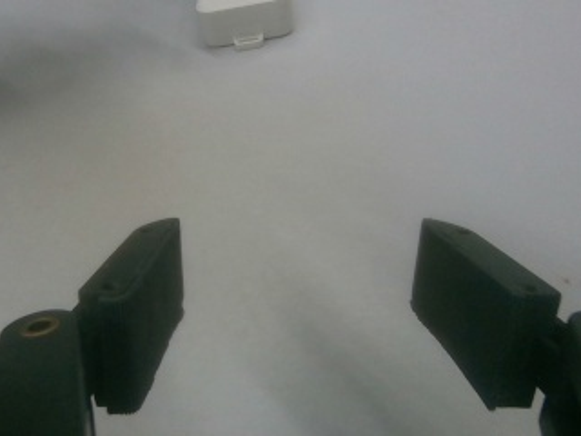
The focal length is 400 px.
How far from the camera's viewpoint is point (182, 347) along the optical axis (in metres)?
0.16

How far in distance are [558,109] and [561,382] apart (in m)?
0.21

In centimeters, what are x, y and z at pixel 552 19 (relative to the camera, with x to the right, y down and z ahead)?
(17.5, -13.3, 27.5)

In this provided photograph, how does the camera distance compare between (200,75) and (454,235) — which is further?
(200,75)

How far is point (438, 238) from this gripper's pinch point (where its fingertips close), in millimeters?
38

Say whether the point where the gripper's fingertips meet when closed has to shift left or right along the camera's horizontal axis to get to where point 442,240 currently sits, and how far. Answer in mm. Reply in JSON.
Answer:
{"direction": "right", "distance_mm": 33}

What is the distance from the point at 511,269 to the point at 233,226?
0.456 feet

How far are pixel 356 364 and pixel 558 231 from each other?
0.11m

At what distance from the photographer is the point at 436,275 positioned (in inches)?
3.69

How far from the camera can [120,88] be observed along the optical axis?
0.28 metres

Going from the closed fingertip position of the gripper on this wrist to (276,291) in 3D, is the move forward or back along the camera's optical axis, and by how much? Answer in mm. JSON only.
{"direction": "forward", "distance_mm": 63}

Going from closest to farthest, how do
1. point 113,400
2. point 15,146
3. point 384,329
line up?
1. point 113,400
2. point 384,329
3. point 15,146

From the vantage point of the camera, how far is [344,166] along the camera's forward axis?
0.21 meters

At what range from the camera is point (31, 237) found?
0.673 ft

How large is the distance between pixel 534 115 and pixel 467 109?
34mm

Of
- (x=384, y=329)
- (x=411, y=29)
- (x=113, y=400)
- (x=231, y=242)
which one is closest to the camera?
(x=113, y=400)

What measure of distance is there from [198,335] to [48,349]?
0.11 metres

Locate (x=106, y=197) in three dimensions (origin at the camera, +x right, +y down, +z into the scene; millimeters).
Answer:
(-105, -12, 217)

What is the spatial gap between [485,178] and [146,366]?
0.608 feet

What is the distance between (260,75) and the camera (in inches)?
10.59

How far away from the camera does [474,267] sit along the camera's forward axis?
8.1 centimetres

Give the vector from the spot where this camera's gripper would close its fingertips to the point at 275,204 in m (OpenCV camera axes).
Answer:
(-0.010, -0.013, 0.091)

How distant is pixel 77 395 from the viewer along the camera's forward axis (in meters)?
0.05

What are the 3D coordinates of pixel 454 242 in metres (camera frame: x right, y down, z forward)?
(0.036, 0.005, 0.089)

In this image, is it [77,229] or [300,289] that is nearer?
[300,289]

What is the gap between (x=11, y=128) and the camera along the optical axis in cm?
26.4

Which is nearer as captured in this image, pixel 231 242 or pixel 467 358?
pixel 467 358
